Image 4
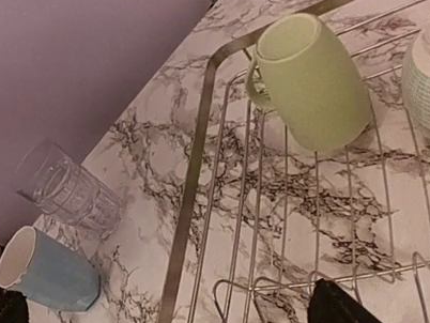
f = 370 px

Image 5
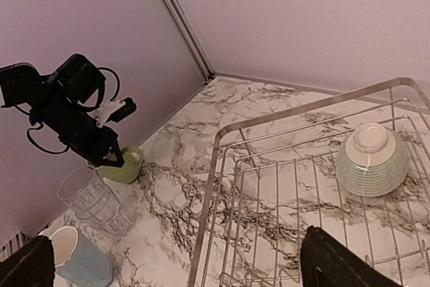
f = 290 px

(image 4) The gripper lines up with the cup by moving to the right.
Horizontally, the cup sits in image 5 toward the left.
